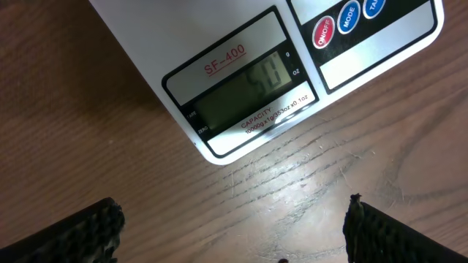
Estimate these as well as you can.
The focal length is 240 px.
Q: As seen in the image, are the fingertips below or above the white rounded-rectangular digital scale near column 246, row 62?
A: below
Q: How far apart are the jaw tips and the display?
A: 2.4 inches
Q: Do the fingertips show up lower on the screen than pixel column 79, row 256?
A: no
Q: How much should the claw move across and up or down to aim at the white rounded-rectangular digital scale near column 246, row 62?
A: 0.2 inches right, 2.0 inches up
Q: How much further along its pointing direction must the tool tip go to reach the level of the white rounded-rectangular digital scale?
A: 2.2 inches
